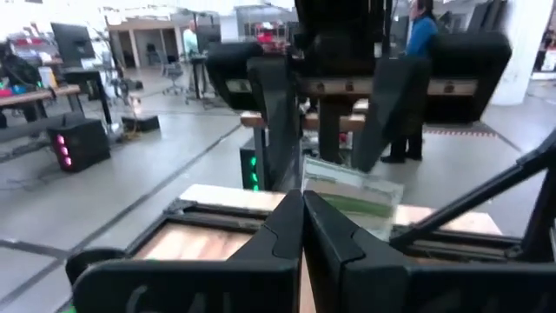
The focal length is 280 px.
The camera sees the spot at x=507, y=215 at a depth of 2.0 m.
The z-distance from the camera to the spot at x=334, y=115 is 0.2 m.
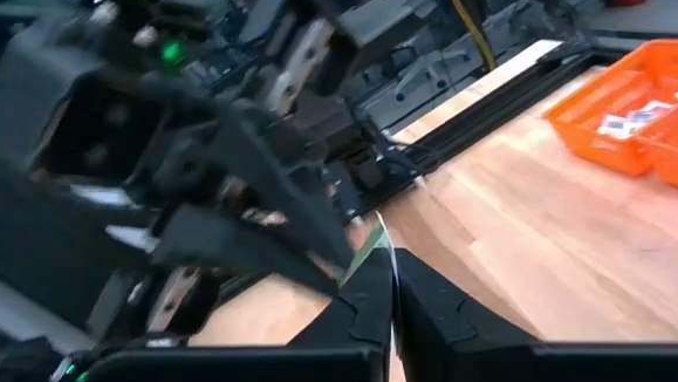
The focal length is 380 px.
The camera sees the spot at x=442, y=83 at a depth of 3.0 m.
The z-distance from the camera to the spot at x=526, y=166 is 0.5 m.
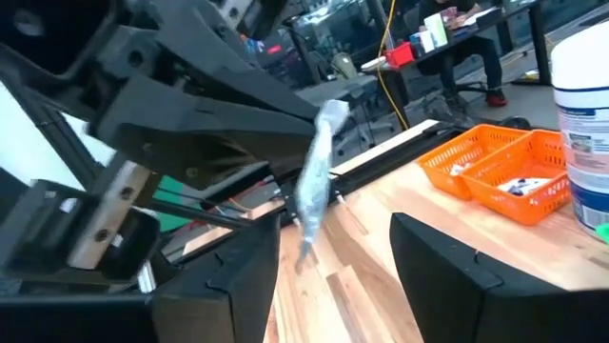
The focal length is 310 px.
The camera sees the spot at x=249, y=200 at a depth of 0.9 m.
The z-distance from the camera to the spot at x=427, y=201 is 0.5 m.
